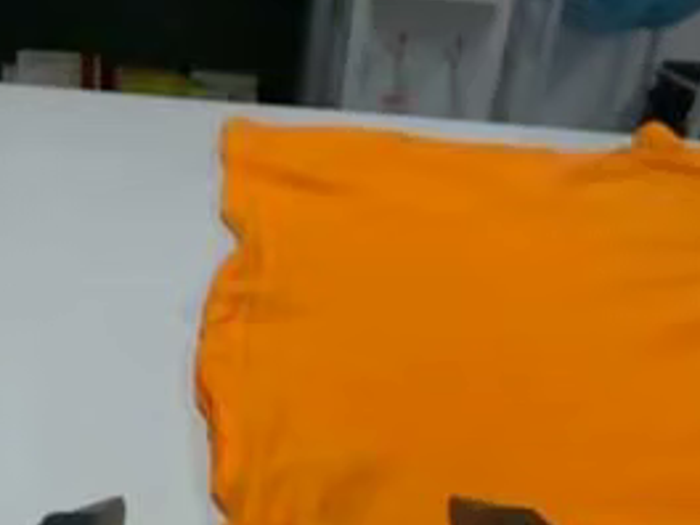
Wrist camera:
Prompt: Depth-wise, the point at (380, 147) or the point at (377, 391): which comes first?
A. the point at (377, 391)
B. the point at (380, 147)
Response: A

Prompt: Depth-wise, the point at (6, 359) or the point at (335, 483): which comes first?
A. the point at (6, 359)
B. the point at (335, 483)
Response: B

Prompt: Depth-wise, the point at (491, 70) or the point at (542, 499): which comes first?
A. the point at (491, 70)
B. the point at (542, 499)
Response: B

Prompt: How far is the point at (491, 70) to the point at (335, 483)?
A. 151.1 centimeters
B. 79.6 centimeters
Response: A

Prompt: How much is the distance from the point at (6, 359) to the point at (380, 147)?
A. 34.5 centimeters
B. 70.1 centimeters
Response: A

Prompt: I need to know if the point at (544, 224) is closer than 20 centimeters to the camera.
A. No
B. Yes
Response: A

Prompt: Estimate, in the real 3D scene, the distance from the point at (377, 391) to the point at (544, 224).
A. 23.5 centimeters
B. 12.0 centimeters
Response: A

